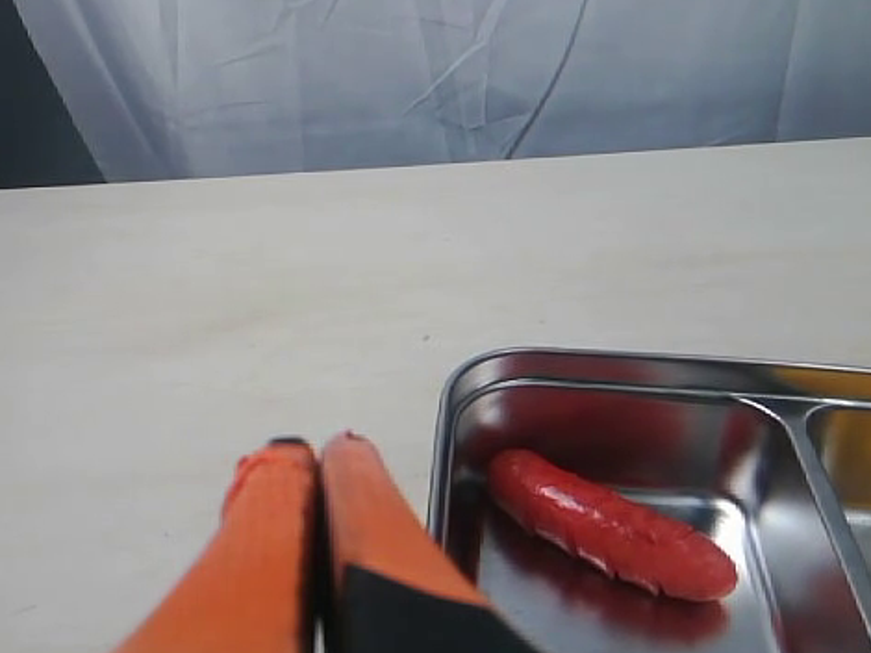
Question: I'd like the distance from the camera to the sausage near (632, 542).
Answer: 337 millimeters

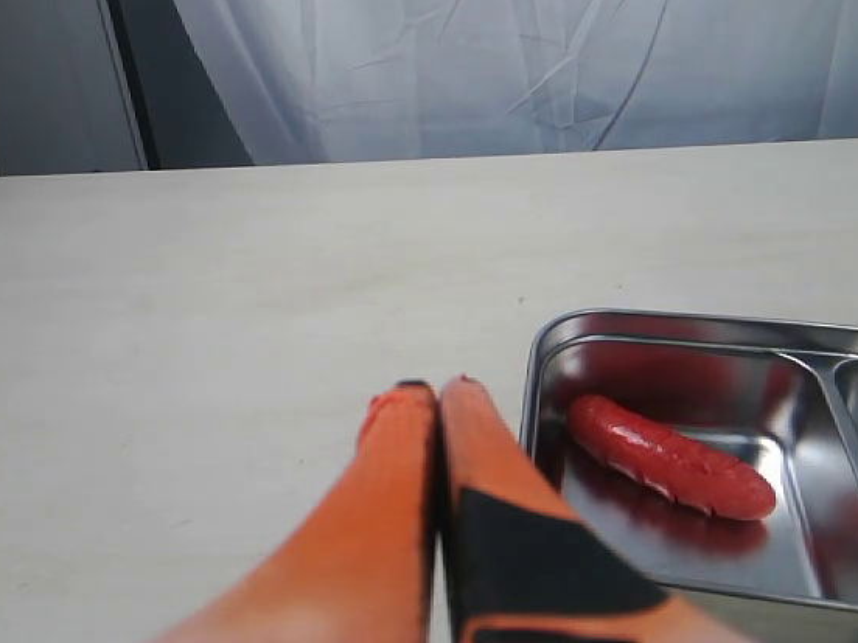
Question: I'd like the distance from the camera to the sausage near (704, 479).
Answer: 336 millimeters

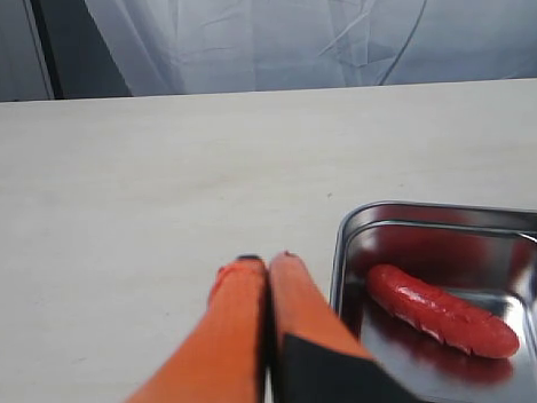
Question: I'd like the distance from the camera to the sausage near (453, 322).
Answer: 339 millimeters

